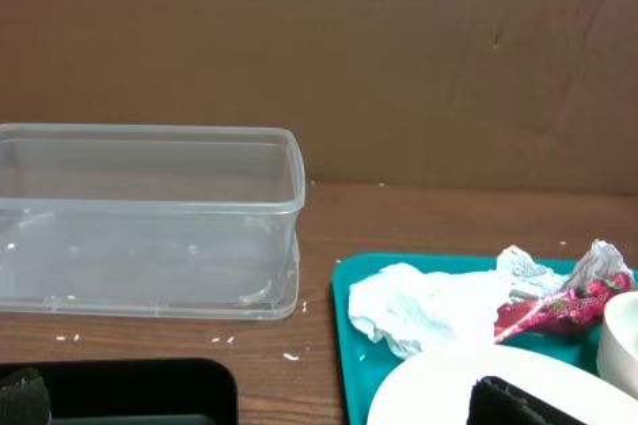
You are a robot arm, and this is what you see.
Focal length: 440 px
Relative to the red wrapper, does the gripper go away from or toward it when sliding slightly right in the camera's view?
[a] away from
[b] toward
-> b
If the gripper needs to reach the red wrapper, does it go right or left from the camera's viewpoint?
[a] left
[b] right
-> b
